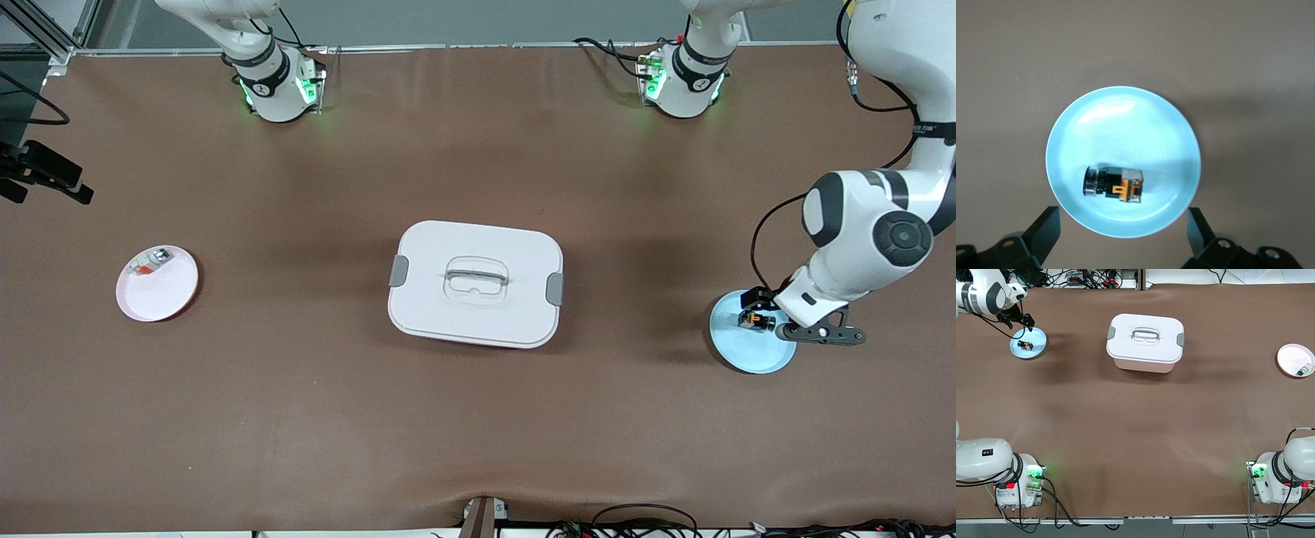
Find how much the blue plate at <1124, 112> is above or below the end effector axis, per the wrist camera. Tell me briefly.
Around 8.3cm up, I think.
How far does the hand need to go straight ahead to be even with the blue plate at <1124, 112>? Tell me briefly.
10.3cm.
